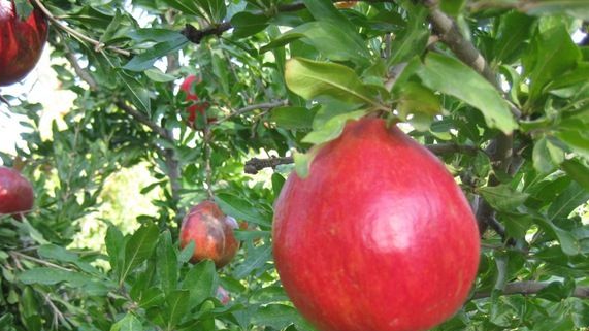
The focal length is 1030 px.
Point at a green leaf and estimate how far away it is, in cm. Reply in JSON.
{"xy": [467, 89], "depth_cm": 41.6}
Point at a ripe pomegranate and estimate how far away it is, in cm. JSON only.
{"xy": [377, 243], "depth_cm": 42.7}
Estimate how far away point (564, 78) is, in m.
0.47
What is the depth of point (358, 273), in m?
0.43
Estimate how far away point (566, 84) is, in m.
0.47
